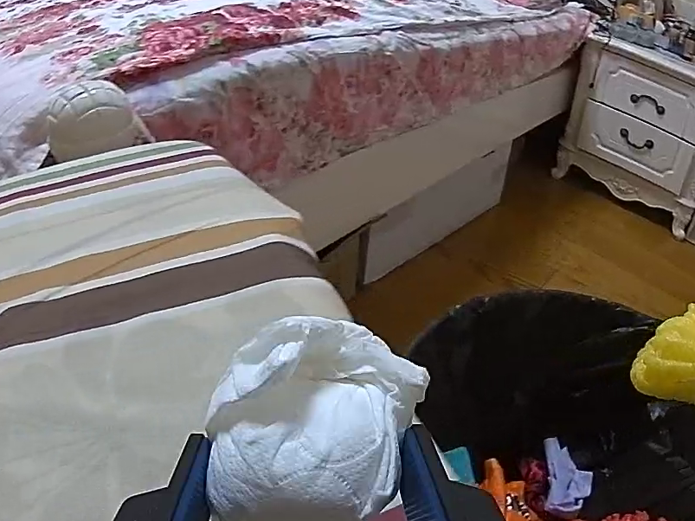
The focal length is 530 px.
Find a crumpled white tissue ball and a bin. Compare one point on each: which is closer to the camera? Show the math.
Crumpled white tissue ball: at (307, 426), depth ≈ 10.6 cm
Bin: at (516, 340), depth ≈ 36.8 cm
Comparison: 10.6 < 36.8
Closer to the camera: crumpled white tissue ball
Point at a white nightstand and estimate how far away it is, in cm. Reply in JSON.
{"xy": [643, 112], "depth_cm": 135.4}
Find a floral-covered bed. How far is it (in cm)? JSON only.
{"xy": [257, 45], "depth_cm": 65.0}
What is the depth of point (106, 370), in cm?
20.5
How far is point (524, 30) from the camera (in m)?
1.104
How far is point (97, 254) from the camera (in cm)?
26.5
